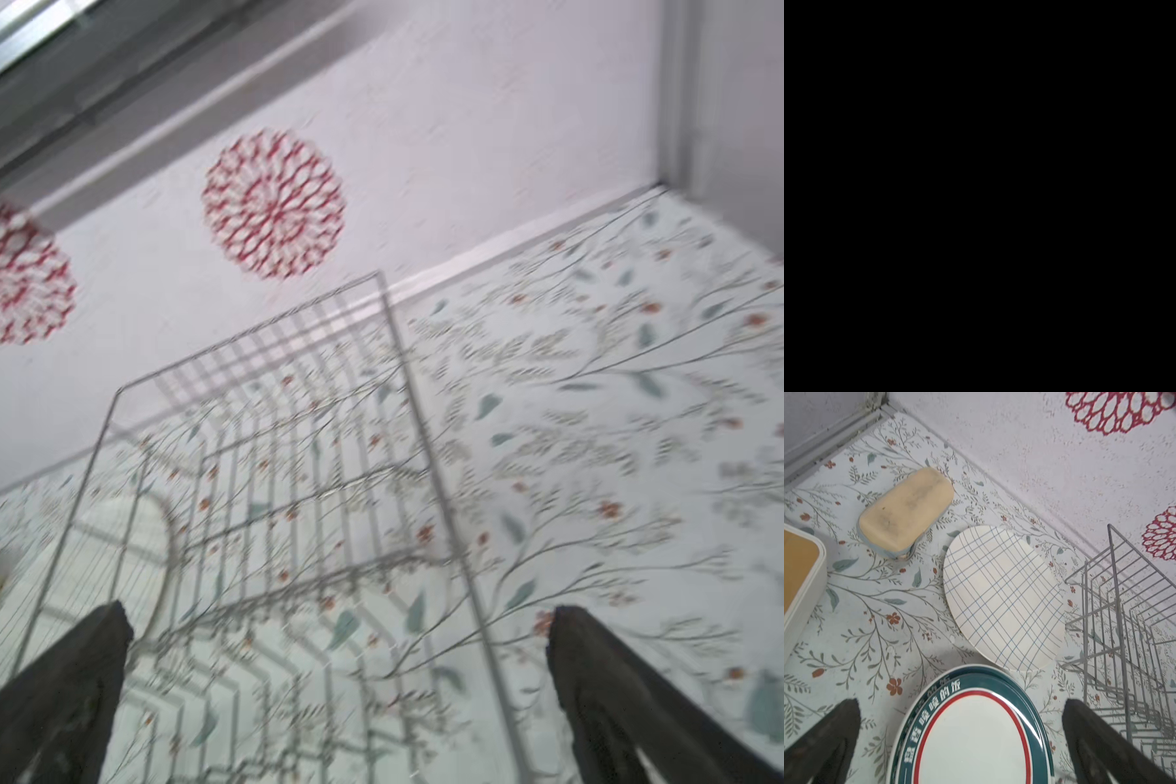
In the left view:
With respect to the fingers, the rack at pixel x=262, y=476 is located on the left.
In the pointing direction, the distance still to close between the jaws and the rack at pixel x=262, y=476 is 34 cm.
